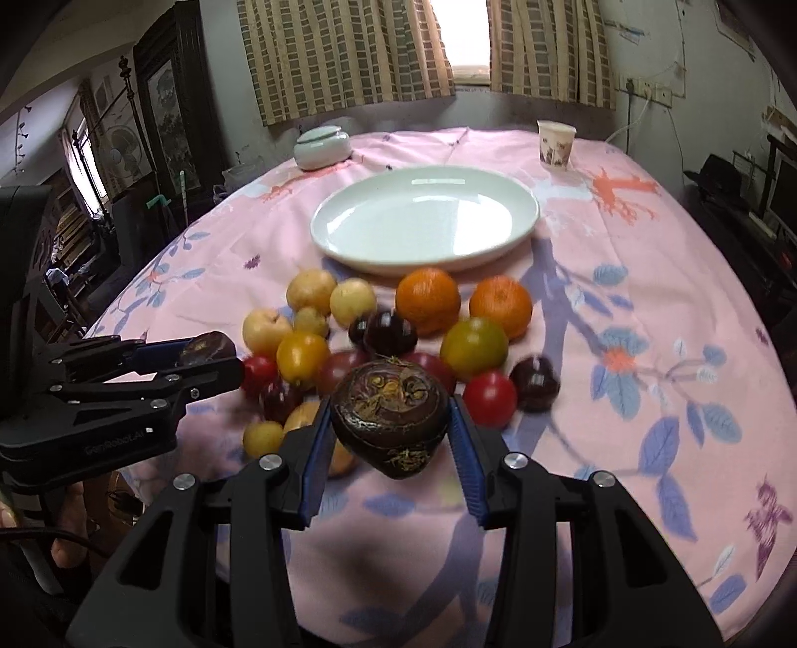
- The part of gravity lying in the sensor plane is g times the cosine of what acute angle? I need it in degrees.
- about 45°
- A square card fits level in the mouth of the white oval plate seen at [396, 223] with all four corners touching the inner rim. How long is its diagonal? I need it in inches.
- about 9.6 in
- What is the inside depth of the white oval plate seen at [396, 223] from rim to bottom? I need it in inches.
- about 1.1 in
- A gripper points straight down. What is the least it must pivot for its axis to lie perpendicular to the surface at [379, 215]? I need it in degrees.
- about 3°
